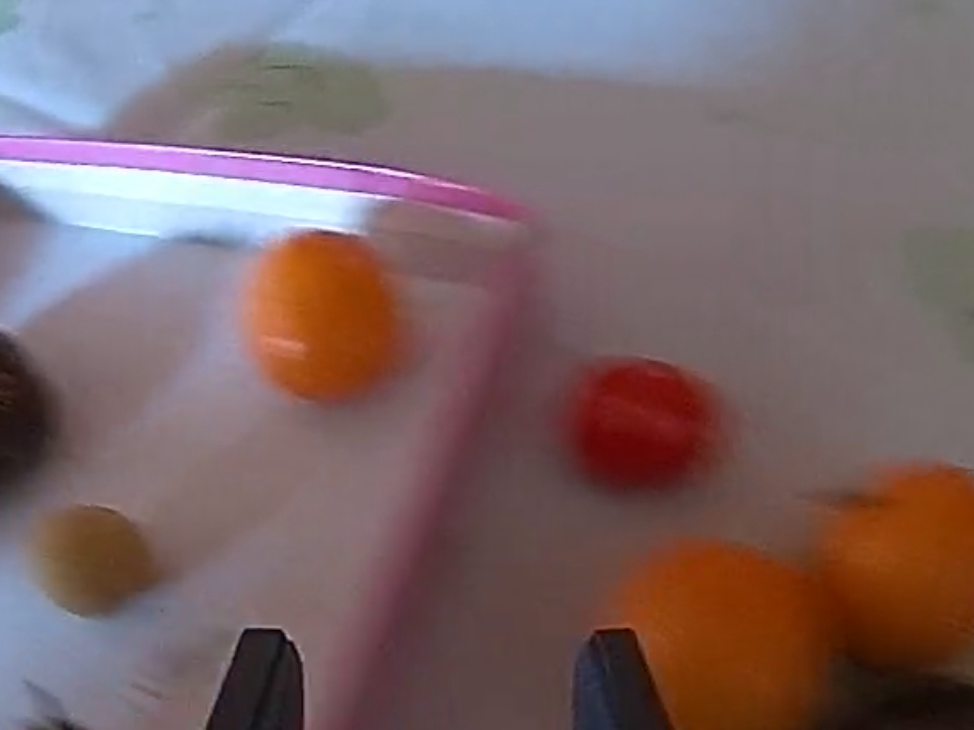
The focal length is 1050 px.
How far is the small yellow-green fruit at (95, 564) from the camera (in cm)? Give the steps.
Actual size ≈ 2.4 cm
Opposite edges: (61, 509), (121, 606)
Apparent size = √((121 - 61)² + (606 - 509)²) = 114 px
Distance from the camera = focal length × actual size / apparent size = 1050 × 2.4 / 114 = 22.1 cm
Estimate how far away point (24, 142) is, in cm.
27.1
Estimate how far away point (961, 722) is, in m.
0.15
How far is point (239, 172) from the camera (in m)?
0.25
